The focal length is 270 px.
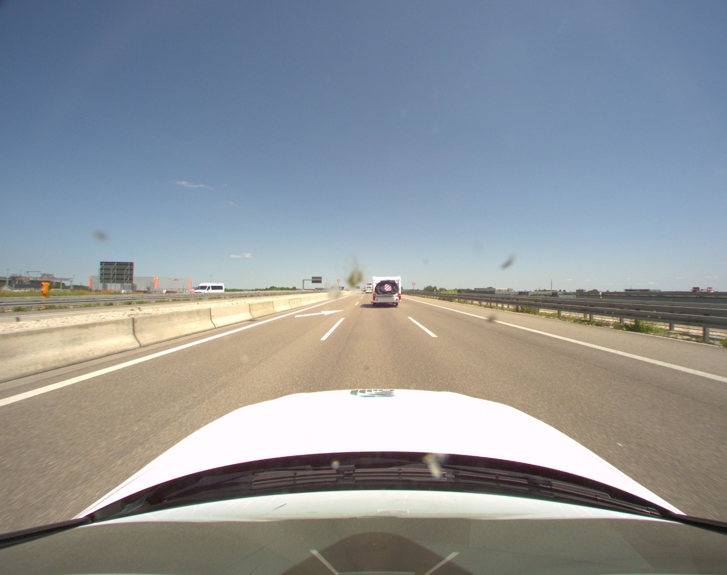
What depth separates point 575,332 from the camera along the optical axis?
919cm

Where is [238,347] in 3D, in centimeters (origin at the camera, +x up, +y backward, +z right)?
(-163, -735, -350)

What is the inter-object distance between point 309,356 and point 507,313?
13.8 m

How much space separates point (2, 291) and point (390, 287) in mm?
41816

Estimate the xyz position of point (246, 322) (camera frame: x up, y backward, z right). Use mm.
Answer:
(-1702, -12717, -5728)

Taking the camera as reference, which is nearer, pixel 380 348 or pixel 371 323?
pixel 380 348

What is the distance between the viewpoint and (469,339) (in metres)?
8.04

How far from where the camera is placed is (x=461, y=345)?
23.7 ft

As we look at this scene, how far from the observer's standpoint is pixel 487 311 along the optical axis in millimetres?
17841

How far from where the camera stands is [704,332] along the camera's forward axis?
31.4ft

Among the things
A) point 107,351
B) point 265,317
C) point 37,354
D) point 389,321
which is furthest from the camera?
point 265,317

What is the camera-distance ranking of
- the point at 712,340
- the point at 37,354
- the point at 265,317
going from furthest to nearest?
the point at 265,317
the point at 712,340
the point at 37,354

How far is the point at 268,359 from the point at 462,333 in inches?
247

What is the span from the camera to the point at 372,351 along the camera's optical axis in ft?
21.6

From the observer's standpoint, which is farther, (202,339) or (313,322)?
(313,322)

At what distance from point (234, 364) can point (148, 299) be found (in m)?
33.1

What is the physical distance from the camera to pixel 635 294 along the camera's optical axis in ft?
179

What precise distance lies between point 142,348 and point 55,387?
323cm

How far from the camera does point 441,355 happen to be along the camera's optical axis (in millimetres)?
6251

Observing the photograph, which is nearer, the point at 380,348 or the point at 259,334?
the point at 380,348

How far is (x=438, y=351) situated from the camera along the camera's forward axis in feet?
21.6

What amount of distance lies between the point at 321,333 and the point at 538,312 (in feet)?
46.7

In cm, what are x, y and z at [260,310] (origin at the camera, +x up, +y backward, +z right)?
(-143, -1572, -624)
